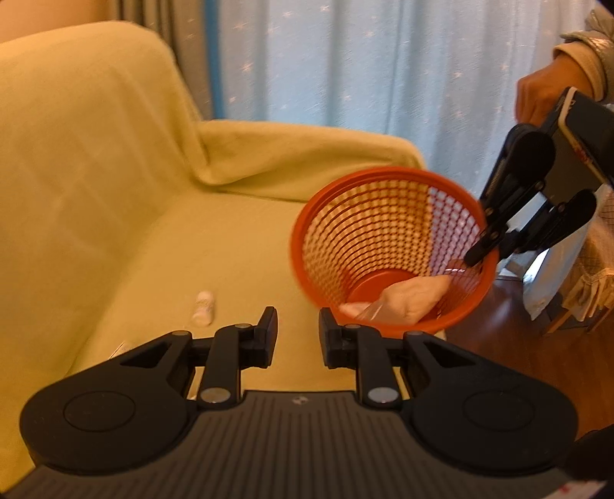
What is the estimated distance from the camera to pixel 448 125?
0.68m

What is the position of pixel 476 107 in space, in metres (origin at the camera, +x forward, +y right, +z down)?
(0.614, 0.480, -0.376)

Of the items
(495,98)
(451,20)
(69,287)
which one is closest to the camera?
(69,287)

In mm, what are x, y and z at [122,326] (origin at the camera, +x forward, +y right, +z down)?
(381, -278, 125)

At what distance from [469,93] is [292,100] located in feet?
1.56

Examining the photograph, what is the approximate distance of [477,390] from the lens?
56 millimetres

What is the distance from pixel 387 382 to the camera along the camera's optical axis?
0.216 ft

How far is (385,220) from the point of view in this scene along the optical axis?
399 mm

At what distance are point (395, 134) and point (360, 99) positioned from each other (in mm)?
149

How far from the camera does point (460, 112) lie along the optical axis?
0.64 m

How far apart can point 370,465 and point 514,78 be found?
885mm

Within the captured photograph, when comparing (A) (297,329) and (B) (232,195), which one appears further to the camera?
(B) (232,195)

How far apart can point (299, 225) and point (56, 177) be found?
0.33 metres

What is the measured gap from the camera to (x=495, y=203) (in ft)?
0.67

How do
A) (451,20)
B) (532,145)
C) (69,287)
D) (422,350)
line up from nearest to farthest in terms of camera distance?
(422,350), (532,145), (69,287), (451,20)

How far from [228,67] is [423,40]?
0.50 meters

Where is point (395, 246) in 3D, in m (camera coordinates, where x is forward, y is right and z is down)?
(0.422, 0.144, 0.000)

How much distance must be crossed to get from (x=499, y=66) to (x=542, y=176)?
0.63m

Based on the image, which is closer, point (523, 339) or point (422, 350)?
point (422, 350)

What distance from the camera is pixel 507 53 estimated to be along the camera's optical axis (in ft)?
1.57

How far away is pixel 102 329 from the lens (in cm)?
37.1

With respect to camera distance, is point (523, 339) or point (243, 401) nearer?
point (243, 401)

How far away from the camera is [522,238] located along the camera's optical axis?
0.22m
